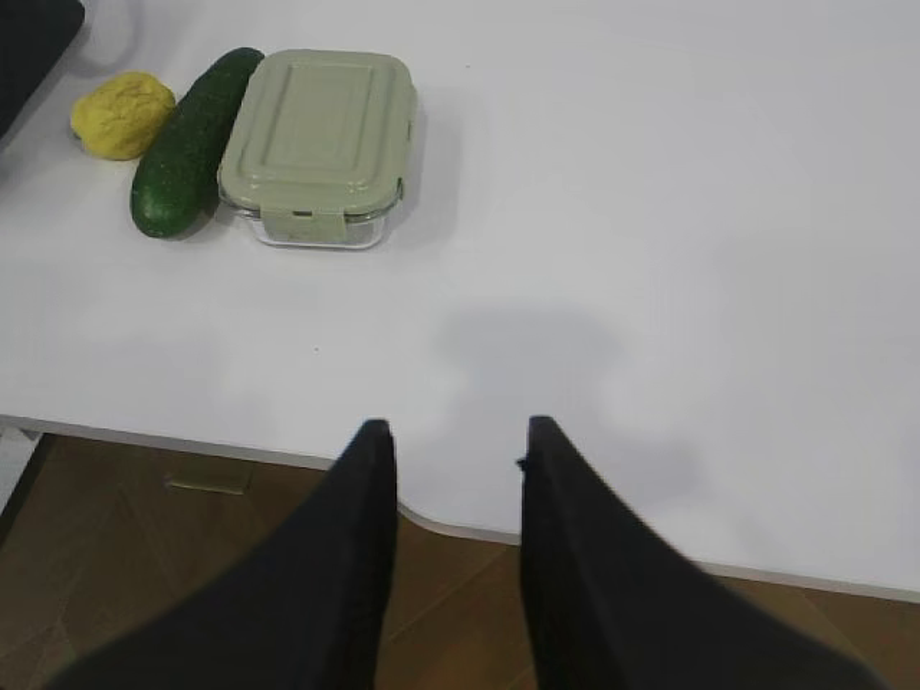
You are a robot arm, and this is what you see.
(1) Which one is the hand closer to, the rounded notch at pixel (433, 522) or the lunch box at pixel (319, 144)?
Solution: The rounded notch
